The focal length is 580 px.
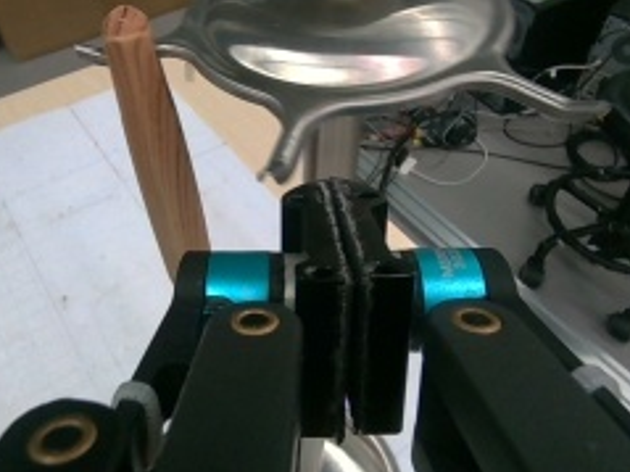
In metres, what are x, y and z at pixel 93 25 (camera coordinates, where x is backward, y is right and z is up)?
(-2.002, -0.812, 0.773)

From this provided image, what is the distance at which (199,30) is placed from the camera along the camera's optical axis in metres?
0.14

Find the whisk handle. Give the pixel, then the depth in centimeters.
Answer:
(159,156), 15.5 centimeters

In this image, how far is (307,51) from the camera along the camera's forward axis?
12.9cm

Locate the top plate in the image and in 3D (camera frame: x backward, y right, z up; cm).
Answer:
(357, 17), at (-13.5, 1.0, 5.2)

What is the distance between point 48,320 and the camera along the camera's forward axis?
1.732 feet

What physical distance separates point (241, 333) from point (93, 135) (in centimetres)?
70.3

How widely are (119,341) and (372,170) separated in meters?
1.17

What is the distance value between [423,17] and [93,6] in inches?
84.20

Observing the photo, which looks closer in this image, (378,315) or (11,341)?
(378,315)

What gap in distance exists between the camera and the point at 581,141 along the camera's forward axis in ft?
5.56

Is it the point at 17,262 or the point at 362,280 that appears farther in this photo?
the point at 17,262

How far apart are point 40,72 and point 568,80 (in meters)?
1.67

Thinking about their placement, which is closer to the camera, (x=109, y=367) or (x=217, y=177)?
(x=109, y=367)

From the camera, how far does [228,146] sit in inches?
27.46

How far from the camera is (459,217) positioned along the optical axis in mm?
1512

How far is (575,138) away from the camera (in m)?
1.70

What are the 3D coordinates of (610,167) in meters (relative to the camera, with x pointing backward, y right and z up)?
(-1.531, 0.758, 0.179)

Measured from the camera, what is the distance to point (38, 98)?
0.77m
